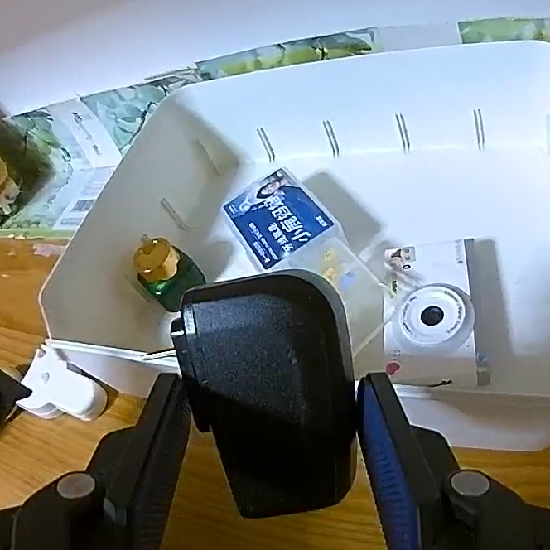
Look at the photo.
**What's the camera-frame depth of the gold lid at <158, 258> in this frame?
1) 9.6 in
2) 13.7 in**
2

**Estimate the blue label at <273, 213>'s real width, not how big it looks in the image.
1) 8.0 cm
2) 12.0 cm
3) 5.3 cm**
3

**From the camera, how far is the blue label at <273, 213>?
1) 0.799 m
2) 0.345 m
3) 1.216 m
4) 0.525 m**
2

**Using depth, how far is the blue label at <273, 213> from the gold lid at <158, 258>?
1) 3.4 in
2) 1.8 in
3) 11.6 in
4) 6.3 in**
1

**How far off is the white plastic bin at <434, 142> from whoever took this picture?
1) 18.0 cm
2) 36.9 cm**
2

